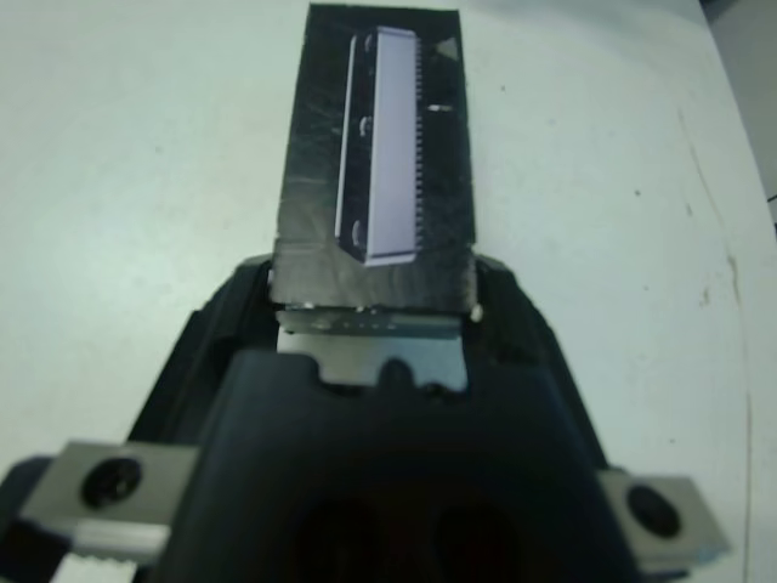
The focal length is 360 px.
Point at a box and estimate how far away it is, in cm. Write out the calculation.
Location: (373, 258)
Opposite edges: (286, 167), (470, 173)
Span in the image = √((470 − 286)² + (173 − 167)²) = 184 px
True span ≈ 5.3 cm
Depth = focal length × true span / span in the image = 360 × 5.3 / 184 = 10.4 cm
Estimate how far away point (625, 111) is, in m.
0.22
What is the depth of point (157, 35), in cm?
19.0
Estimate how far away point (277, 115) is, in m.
0.19
